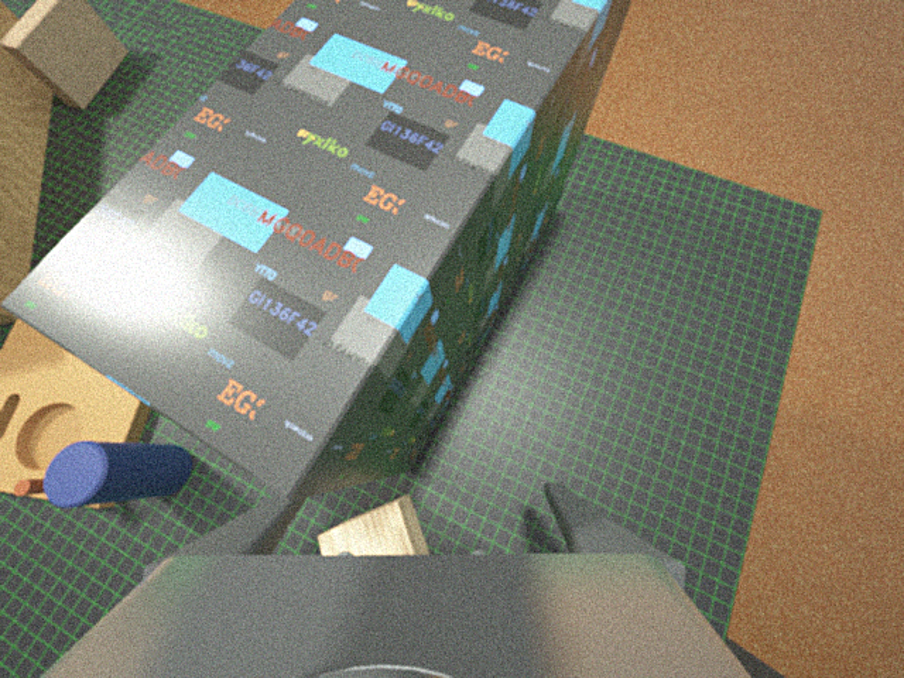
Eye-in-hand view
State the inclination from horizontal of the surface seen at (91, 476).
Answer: Approx. 1°.
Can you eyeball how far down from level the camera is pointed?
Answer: Approx. 72°.
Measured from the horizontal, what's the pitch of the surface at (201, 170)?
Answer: Approx. 0°.
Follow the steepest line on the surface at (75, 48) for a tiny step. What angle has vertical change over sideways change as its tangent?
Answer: Approx. 90°.
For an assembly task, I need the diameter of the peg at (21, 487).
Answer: Approx. 0.3 inches.
